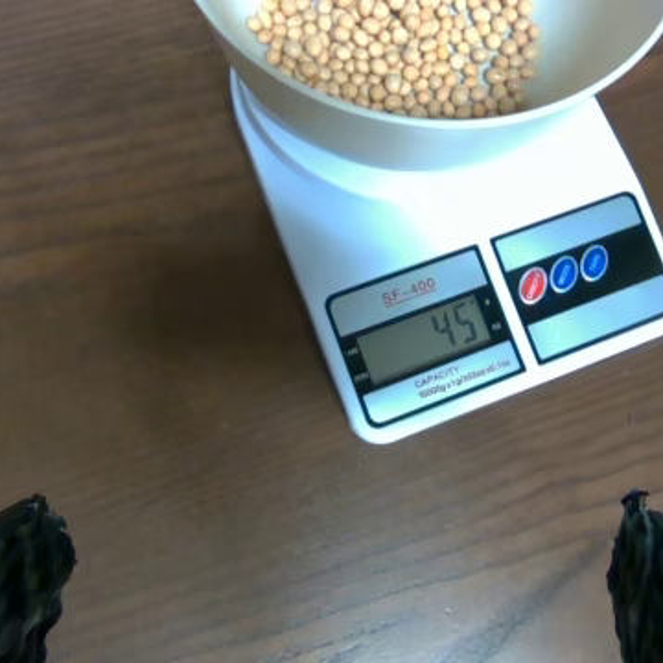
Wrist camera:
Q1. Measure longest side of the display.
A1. around 2.0 inches

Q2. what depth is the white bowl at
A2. around 8.4 inches

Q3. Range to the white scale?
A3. around 9.6 inches

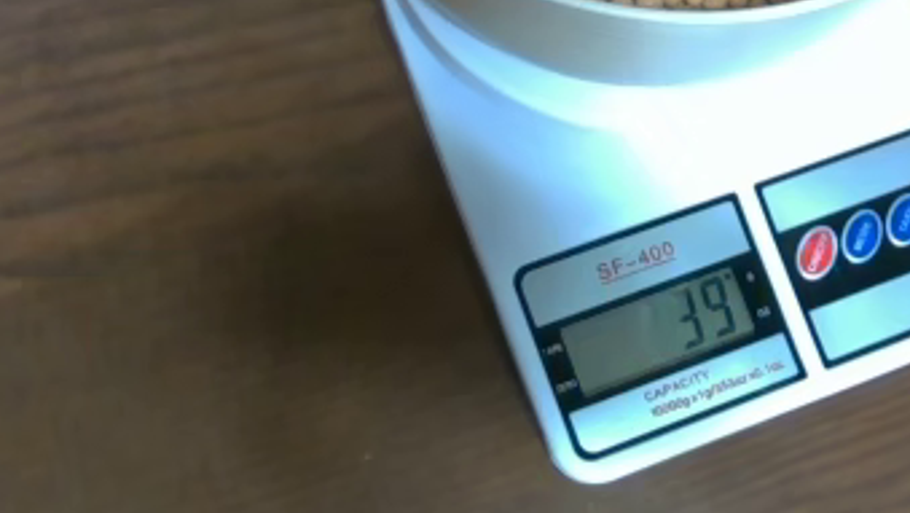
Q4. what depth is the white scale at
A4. around 9.6 inches

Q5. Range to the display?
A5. around 9.4 inches

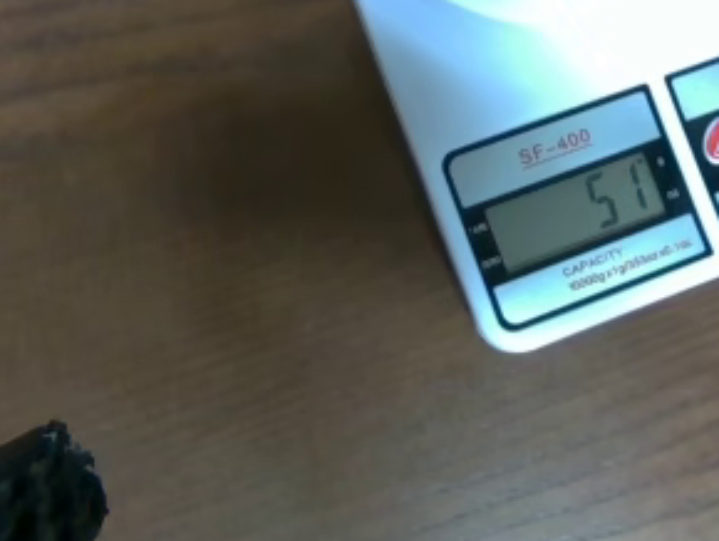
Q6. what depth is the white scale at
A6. around 9.6 inches

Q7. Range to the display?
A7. around 9.4 inches

